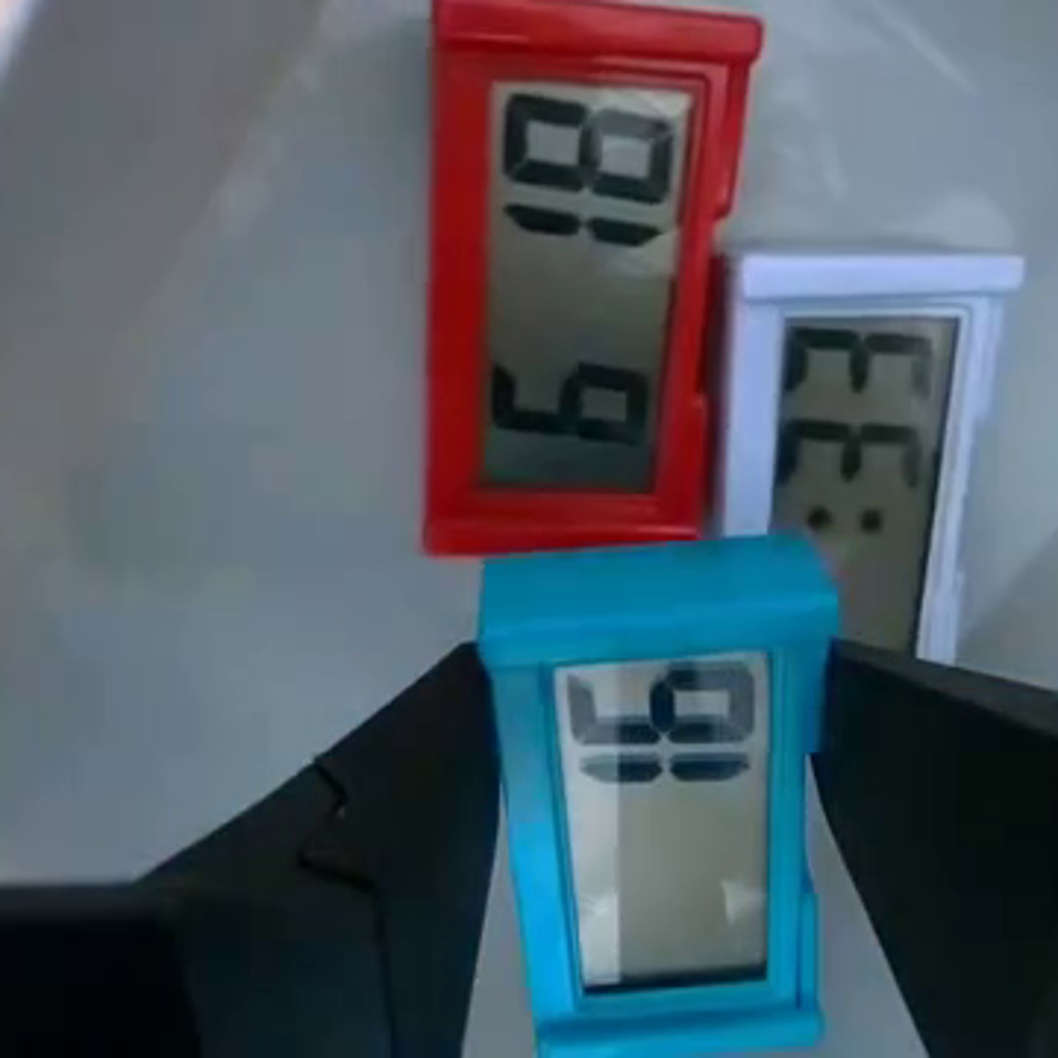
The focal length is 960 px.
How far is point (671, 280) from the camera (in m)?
0.110
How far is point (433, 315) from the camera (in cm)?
10.9
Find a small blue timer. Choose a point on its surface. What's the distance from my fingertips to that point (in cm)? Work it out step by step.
Where the fingertips would meet: at (667, 690), depth ≈ 10.9 cm
Small blue timer: at (653, 645), depth ≈ 9.3 cm
Ahead = object depth - fingertip depth = 9.3 - 10.9 = -1.6 cm
Right of the fingertips ≈ -0.3 cm
Down from the fingertips ≈ -0.7 cm
Straight-line distance = √(ahead² + right² + down²) = √((-1.6)² + (-0.3)² + (-0.7)²) = 1.8 cm
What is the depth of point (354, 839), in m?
0.062
